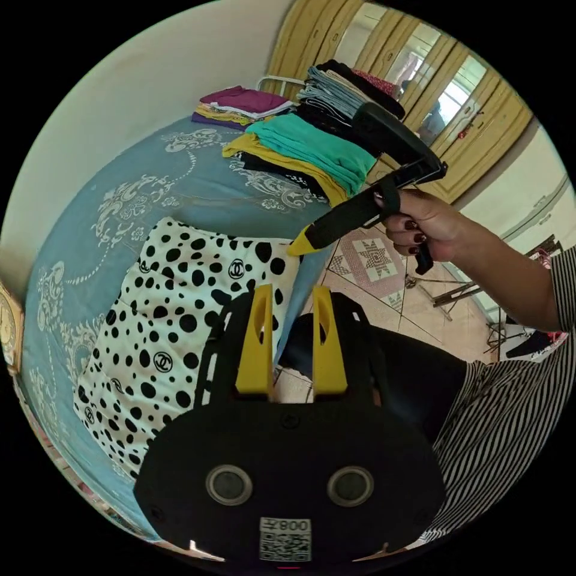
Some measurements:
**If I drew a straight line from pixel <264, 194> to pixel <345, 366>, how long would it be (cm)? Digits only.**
49

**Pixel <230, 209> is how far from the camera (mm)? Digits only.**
393

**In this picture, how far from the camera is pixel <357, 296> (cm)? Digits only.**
110

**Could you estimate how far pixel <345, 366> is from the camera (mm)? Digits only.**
69

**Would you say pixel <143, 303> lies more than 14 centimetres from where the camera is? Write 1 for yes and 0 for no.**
1

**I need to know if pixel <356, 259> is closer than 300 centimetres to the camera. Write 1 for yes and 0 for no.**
1

